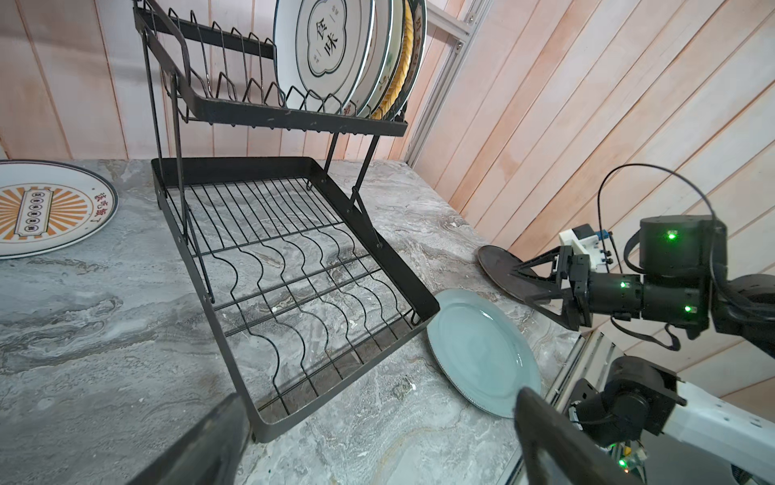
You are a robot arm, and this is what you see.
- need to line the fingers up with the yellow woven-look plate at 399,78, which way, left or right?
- right
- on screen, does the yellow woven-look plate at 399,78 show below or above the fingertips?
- above
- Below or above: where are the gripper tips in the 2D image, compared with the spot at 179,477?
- above
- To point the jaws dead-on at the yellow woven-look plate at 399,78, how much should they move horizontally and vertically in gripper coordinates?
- right by 30 millimetres / up by 115 millimetres
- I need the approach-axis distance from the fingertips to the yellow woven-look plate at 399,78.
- 330 millimetres
